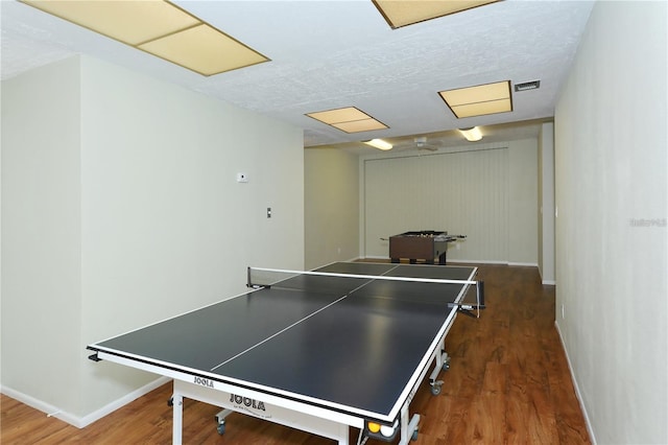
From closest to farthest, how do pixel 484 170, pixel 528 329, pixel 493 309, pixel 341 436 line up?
pixel 341 436 → pixel 528 329 → pixel 493 309 → pixel 484 170

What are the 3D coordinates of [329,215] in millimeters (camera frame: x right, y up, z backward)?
(-103, 148, -8125)

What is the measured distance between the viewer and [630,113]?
1393 mm

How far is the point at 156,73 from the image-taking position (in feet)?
9.35

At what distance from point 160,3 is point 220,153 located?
172 cm

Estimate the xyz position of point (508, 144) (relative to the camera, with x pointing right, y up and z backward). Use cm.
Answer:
(388, 173, -825)

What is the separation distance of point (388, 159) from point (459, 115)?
5.25 meters

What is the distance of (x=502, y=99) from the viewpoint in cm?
370

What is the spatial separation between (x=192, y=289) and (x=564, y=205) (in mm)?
3252

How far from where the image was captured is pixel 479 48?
246 cm

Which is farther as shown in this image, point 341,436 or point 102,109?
point 102,109

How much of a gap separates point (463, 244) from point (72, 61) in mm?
8142

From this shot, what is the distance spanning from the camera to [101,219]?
2559 mm

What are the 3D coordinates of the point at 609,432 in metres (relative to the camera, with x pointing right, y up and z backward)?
(1.29, -0.99, -1.75)

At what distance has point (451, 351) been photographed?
3.53 metres

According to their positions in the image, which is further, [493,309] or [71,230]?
[493,309]

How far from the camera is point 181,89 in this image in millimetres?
3135

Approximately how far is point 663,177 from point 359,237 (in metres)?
8.67

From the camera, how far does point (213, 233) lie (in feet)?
11.3

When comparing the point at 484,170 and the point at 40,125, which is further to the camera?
the point at 484,170

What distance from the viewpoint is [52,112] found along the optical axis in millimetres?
2564

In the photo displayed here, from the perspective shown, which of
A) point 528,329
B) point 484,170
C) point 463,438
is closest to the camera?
point 463,438

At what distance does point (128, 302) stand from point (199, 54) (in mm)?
1835
